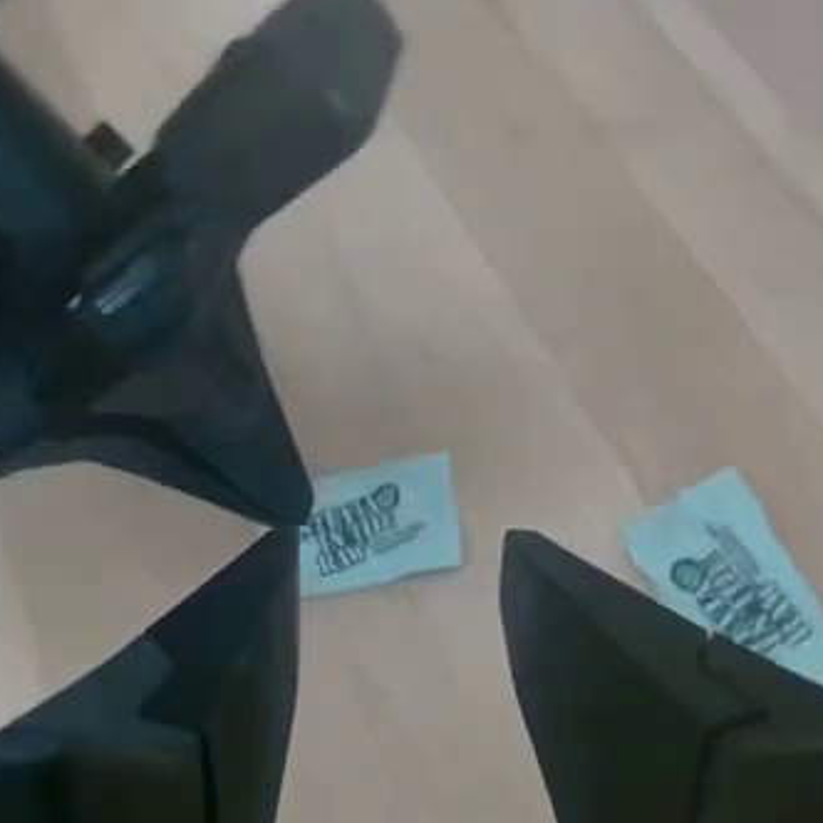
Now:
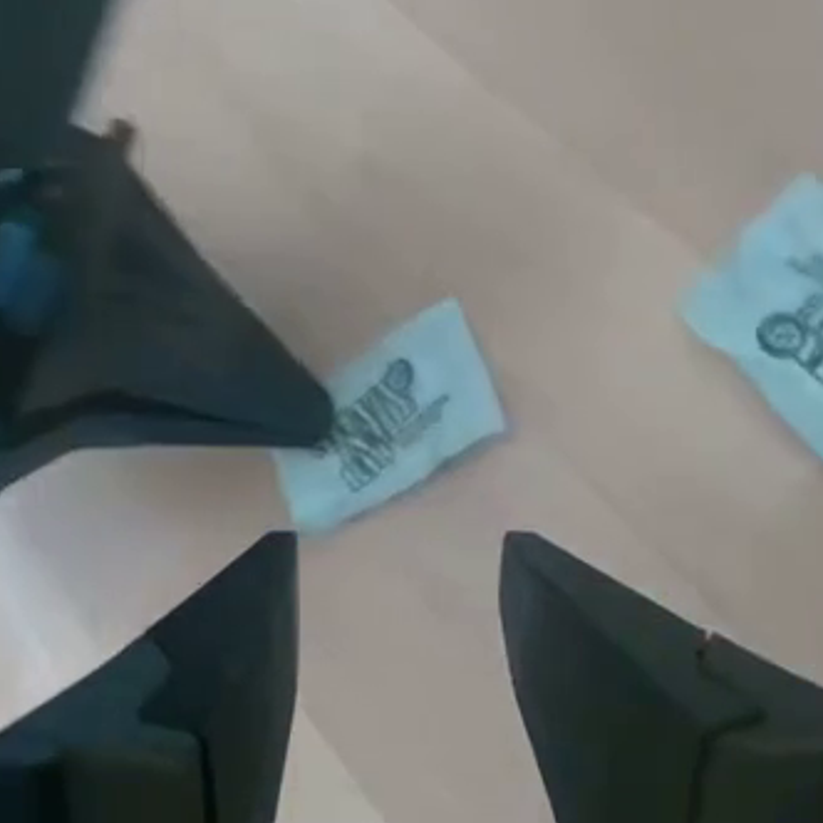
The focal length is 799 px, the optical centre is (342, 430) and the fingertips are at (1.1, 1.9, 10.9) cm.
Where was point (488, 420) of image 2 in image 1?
[450, 555]
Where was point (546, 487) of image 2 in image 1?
[484, 622]
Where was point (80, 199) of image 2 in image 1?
[208, 258]
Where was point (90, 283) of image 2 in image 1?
[184, 332]
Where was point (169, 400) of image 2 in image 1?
[196, 449]
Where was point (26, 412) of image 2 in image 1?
[90, 412]
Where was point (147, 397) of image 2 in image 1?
[181, 439]
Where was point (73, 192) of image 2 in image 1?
[204, 250]
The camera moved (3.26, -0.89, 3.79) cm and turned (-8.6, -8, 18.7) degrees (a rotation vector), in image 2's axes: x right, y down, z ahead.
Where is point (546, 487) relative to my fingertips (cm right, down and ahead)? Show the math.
Match in image 1: (484, 622)
Lens distortion: small
Without the rotation = (484, 622) rotated by (8.6, 8, -18.7) degrees = (633, 431)
Parallax in x = 633 - 546 = 87 px
Pixels from centre = 633 - 342 = 291 px
Depth = (focal length * move right - pixels from centre * move ahead) / parallax = (799 * 3.26 - 291 * 3.79) / 87 = (2604.74 - 1102.89) / 87 = 1501.85 / 87 = 17.3 cm
Right of the camera = (x - centre x) * depth / focal length = (546 - 342) * 17.3 / 799 = 4.4 cm
Down from the camera = (y - centre y) * depth / focal length = (487 - 430) * 17.3 / 799 = 1.2 cm
From the fingertips = (right, down, depth) - fingertips = (4.4, 1.2, 17.3) - (1.1, 1.9, 10.9) = (3.3, -0.7, 6.4) cm
Between the fingers? no
